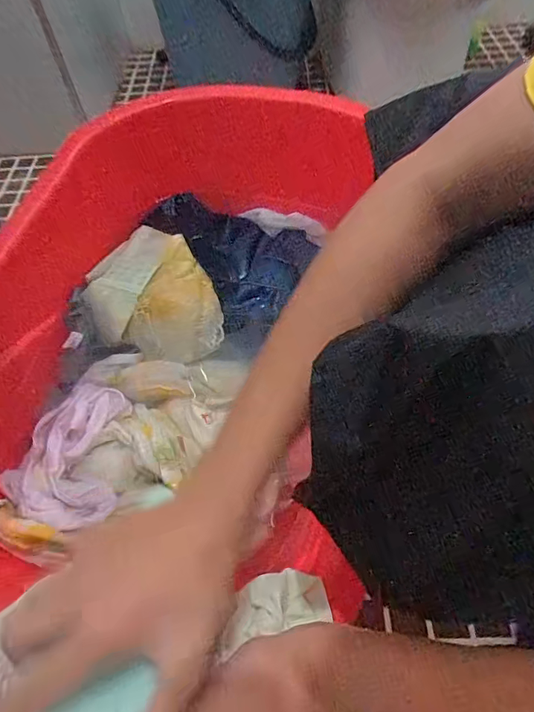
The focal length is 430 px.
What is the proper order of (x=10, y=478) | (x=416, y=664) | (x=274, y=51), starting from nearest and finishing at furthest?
1. (x=416, y=664)
2. (x=10, y=478)
3. (x=274, y=51)

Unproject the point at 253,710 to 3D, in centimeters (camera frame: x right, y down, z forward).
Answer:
(-0.6, 17.3, 20.9)

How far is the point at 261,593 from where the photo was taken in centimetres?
26.7

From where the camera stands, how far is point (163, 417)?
0.477 m

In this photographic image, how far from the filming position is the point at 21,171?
3.161 ft

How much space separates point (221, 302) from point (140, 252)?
155mm

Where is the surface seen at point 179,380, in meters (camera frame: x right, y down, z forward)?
(-0.103, 0.028, 0.507)

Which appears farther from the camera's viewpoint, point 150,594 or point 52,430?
point 52,430

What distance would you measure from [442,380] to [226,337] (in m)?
0.342

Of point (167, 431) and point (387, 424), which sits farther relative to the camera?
point (167, 431)

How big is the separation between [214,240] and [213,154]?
21.0 cm

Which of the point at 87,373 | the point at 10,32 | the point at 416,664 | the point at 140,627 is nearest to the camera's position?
the point at 416,664

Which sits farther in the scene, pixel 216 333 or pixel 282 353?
pixel 216 333

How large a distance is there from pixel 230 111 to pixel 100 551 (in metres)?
0.607

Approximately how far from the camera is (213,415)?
469 millimetres

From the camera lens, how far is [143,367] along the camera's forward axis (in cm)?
51.1

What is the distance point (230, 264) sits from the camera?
22.81 inches

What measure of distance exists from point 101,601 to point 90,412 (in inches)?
11.17

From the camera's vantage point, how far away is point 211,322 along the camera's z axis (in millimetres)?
539

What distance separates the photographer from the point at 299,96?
1.969ft

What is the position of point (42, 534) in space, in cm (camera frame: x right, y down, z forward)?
(-20.9, 16.6, 40.1)

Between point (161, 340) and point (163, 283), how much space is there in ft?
0.288

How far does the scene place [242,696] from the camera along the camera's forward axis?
0.212m
